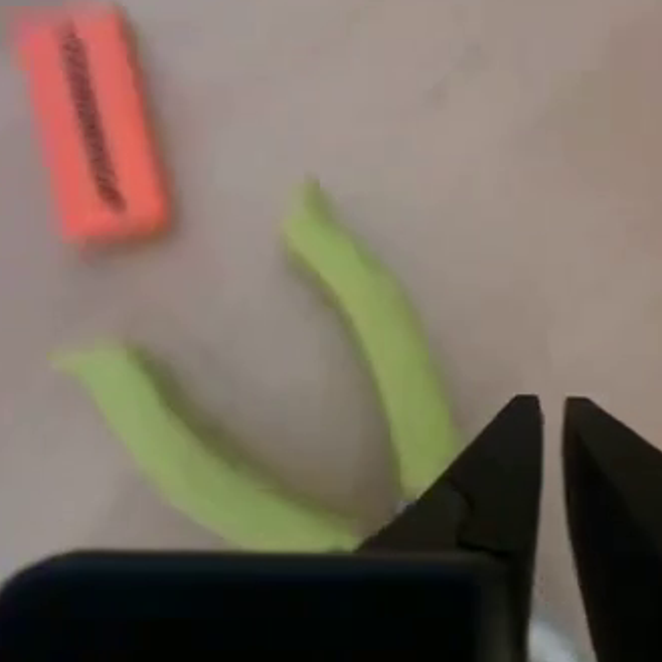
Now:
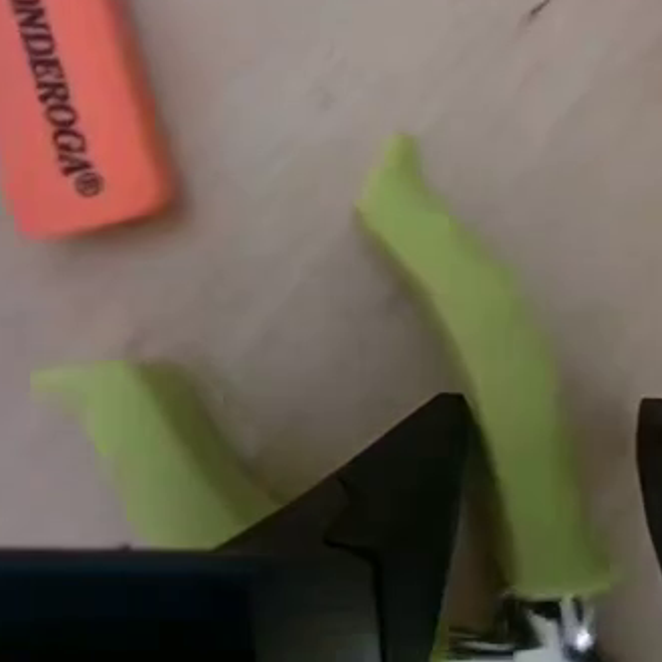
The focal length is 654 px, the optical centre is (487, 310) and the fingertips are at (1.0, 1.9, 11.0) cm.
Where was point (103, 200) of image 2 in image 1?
[124, 214]
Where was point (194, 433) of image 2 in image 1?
[179, 406]
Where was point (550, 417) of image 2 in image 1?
[429, 379]
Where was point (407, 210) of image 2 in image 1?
[321, 235]
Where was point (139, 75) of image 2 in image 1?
[155, 133]
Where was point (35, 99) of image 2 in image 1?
[81, 145]
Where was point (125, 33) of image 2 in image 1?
[148, 105]
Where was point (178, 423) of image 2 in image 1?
[167, 398]
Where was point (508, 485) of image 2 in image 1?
[398, 424]
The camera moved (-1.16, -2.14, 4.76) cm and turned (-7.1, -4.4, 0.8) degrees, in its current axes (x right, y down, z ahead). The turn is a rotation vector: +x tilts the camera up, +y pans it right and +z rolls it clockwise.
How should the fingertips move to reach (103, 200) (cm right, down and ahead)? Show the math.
In image 1: (124, 214)
Lens distortion: small
Without the rotation = (124, 214) rotated by (7.1, 4.4, -0.8) degrees = (177, 139)
Disparity in x = 177 − 103 = 74 px
Pixels from centre = 177 − 487 = -310 px
Depth = (focal length × move right − pixels from centre × move ahead) ÷ disparity = (654 × (-1.16) − (-310) × 4.76) ÷ 74 = (-758.64 − (-1475.6)) ÷ 74 = 716.96 ÷ 74 = 9.7 cm
Right of the camera = (x − centre x) × depth ÷ focal length = (103 − 487) × 9.7 ÷ 654 = -5.7 cm
Down from the camera = (y − centre y) × depth ÷ focal length = (200 − 310) × 9.7 ÷ 654 = -1.6 cm
Offset = (right, down, depth) − fingertips = (-5.7, -1.6, 9.7) − (1.0, 1.9, 11.0) = (-6.7, -3.5, -1.3) cm
Between the fingers? no
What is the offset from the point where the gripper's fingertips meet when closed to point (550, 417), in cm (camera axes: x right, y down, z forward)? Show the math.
In image 1: (429, 379)
Lens distortion: small
Without the rotation = (429, 379) rotated by (7.1, 4.4, -0.8) degrees = (480, 298)
Disparity in y = 298 − 417 = -119 px
Pixels from centre = 298 − 310 = -12 px
Depth = (focal length × move down − pixels from centre × move ahead) ÷ disparity = (654 × (-2.14) − (-12) × 4.76) ÷ (-119) = (-1399.56 − (-57.12)) ÷ (-119) = -1342.44 ÷ (-119) = 11.3 cm
Right of the camera = (x − centre x) × depth ÷ focal length = (550 − 487) × 11.3 ÷ 654 = 1.1 cm
Down from the camera = (y − centre y) × depth ÷ focal length = (417 − 310) × 11.3 ÷ 654 = 1.8 cm
Offset = (right, down, depth) − fingertips = (1.1, 1.8, 11.3) − (1.0, 1.9, 11.0) = (0.1, -0.1, 0.3) cm
Between the fingers? yes
